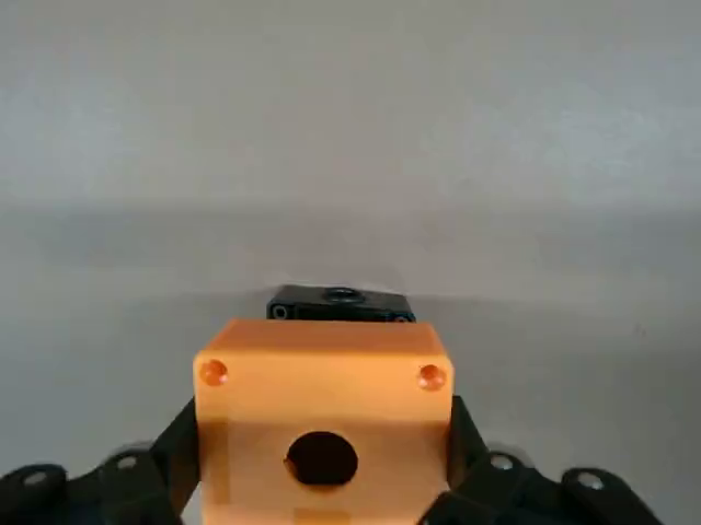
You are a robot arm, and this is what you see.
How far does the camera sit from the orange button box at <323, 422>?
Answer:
about 125mm
